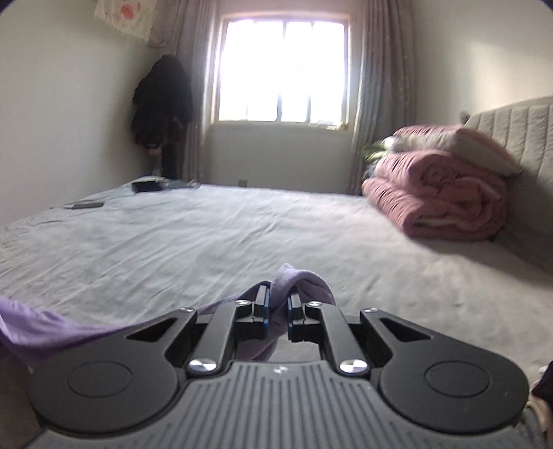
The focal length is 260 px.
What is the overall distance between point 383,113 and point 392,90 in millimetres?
285

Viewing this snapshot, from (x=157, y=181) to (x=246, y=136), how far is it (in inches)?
47.54

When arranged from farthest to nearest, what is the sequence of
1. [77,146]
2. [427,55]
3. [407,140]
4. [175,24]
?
[175,24] → [427,55] → [77,146] → [407,140]

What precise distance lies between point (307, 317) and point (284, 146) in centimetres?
248.8

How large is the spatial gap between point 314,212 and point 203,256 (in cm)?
57.0

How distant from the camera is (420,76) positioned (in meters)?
1.898

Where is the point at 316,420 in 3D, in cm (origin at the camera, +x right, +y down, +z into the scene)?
(0.7, 3.6, 3.9)

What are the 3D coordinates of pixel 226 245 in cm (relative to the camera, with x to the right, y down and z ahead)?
(-13.4, 4.0, 65.4)

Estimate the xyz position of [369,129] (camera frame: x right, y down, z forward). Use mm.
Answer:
(834, -921, 2128)

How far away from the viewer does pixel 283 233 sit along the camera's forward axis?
2.537 feet

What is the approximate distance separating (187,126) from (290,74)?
3.946 feet

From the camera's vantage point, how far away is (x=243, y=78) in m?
2.414

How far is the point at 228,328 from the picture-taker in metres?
0.075

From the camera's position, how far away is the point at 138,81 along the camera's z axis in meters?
1.991

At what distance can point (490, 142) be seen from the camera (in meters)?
0.677

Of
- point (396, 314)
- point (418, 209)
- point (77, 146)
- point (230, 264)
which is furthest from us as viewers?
point (77, 146)

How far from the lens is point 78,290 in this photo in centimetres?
36.8

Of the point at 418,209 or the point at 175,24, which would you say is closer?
the point at 418,209

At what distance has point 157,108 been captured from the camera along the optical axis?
2.018m

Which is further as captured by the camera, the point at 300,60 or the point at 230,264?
the point at 300,60

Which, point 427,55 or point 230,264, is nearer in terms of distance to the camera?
point 230,264

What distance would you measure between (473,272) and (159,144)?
8.288 feet

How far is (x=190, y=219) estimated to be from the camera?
855 millimetres
